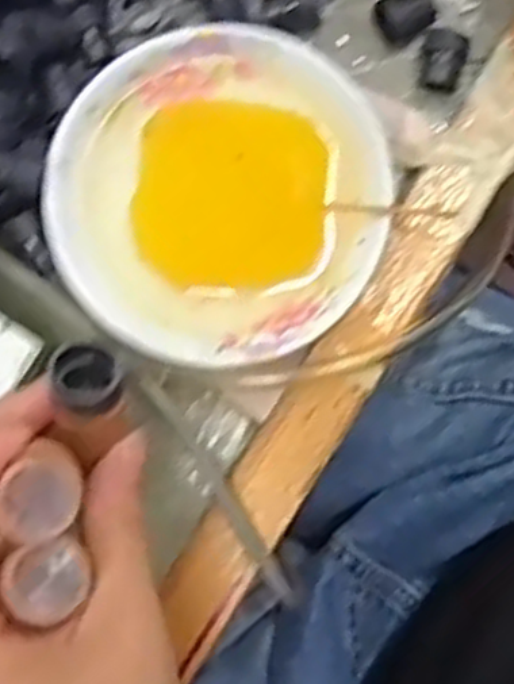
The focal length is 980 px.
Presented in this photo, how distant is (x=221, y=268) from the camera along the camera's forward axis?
1.291 ft

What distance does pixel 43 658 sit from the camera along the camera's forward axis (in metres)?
0.27

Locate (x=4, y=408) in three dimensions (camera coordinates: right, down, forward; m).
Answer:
(-0.071, 0.018, 0.279)

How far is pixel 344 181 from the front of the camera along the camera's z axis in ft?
1.27

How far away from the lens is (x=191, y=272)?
0.39 meters

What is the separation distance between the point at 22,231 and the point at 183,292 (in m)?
0.07

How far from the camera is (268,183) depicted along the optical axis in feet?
1.29

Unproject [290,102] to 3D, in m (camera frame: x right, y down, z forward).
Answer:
(0.014, -0.098, 0.394)

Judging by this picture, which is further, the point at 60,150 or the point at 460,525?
the point at 460,525

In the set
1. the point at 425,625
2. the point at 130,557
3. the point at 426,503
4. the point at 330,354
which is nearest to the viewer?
the point at 130,557

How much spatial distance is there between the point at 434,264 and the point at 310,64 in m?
0.10

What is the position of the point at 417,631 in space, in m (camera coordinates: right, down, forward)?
(0.079, 0.141, 0.503)

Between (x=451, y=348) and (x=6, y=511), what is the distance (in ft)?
0.91

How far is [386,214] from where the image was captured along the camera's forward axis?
380 mm

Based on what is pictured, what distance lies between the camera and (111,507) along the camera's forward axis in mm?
292

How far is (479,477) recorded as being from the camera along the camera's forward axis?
1.479ft

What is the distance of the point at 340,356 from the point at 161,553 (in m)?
0.11

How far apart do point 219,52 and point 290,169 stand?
0.06 meters

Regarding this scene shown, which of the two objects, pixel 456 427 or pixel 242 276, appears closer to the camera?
pixel 242 276

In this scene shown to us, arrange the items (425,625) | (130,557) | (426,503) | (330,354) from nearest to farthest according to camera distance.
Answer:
(130,557), (330,354), (426,503), (425,625)

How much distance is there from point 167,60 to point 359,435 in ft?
0.66

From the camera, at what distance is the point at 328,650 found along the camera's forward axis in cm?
45.9

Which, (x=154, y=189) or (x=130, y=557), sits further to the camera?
(x=154, y=189)
